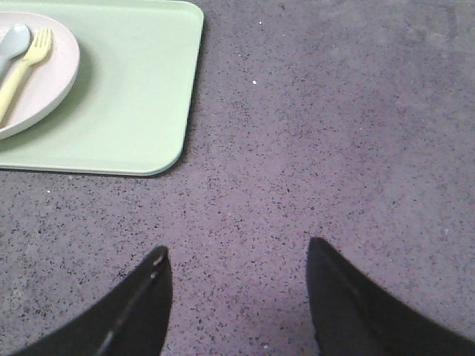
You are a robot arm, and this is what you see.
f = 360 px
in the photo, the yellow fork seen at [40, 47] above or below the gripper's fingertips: Above
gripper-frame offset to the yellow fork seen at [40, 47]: Left 234 mm, then up 53 mm, then forward 355 mm
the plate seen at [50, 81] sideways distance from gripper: Left 210 mm
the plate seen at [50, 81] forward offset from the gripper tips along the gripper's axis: 317 mm
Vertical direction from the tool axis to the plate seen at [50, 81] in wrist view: Up
